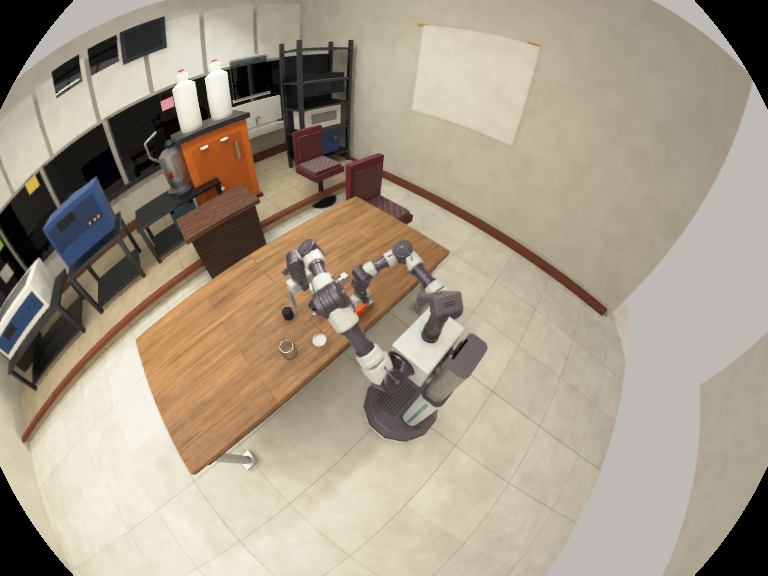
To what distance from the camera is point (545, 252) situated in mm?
2910

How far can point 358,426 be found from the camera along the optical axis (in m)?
1.751

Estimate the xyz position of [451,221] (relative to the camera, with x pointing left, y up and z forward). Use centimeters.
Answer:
(-96.0, 94.6, 346.3)

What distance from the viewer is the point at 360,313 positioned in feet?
4.822

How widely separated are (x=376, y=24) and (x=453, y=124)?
6.617ft

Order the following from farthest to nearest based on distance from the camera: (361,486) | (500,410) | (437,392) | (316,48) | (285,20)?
(285,20), (316,48), (500,410), (361,486), (437,392)

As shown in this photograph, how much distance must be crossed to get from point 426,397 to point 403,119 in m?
3.650

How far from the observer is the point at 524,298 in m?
2.682

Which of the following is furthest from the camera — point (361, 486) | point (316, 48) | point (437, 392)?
point (316, 48)

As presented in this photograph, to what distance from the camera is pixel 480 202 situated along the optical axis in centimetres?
321.9

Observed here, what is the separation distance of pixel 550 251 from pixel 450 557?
348.5 cm

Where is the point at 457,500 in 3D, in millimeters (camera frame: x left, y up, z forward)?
(-554, -1601, 1398)

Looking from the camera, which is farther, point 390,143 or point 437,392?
point 390,143

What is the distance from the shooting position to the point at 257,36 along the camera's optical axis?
2.519 meters

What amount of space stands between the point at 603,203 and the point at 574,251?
0.760 m

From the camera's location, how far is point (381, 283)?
1662 mm

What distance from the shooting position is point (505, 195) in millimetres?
2892

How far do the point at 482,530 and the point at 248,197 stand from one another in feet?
12.453

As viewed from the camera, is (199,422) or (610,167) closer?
(199,422)

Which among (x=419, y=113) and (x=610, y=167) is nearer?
(x=610, y=167)

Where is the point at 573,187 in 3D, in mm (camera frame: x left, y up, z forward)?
(-2152, 1141, 2181)

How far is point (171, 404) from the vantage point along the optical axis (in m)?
0.990

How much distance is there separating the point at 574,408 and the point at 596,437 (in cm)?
46.0
